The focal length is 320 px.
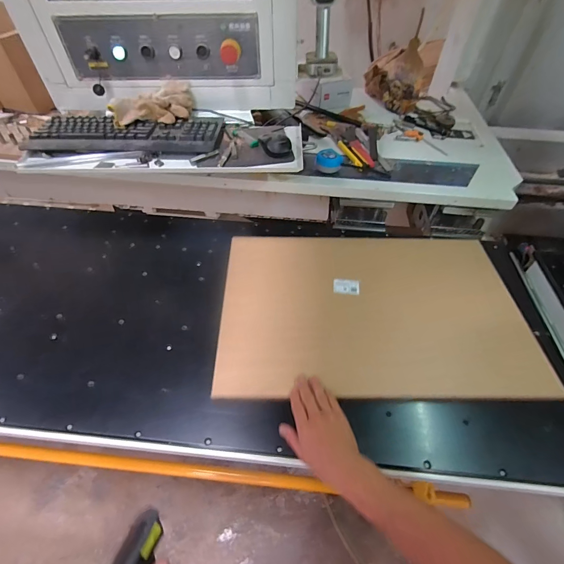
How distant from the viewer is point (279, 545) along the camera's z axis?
44.67 inches

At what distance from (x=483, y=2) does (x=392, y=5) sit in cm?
98.9

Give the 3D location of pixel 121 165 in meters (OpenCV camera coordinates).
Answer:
(-0.350, -0.253, 0.699)

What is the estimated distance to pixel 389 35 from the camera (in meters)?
1.866

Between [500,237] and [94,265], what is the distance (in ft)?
4.369

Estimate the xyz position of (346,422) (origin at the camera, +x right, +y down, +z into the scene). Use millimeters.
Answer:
(106, 231, 528)

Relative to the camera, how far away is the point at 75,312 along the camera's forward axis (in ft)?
2.327

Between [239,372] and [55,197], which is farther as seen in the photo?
[55,197]

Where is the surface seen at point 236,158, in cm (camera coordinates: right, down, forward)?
(-10.1, -27.2, 70.9)

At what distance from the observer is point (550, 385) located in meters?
0.618

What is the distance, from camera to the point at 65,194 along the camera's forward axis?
4.298 feet

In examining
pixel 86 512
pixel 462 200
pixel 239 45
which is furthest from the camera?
pixel 86 512

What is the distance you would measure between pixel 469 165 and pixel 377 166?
0.249 m

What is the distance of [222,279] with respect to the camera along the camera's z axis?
2.542 ft

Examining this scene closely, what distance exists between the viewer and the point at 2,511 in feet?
3.808

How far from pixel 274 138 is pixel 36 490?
59.08 inches

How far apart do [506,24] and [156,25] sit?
129.2 centimetres

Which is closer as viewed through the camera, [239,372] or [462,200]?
[239,372]

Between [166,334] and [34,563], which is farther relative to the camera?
[34,563]

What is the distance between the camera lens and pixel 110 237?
0.849 meters

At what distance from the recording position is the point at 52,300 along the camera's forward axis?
0.729 metres

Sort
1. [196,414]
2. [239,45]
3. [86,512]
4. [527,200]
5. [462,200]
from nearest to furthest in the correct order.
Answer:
[196,414]
[239,45]
[462,200]
[527,200]
[86,512]

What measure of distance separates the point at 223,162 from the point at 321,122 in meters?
0.445
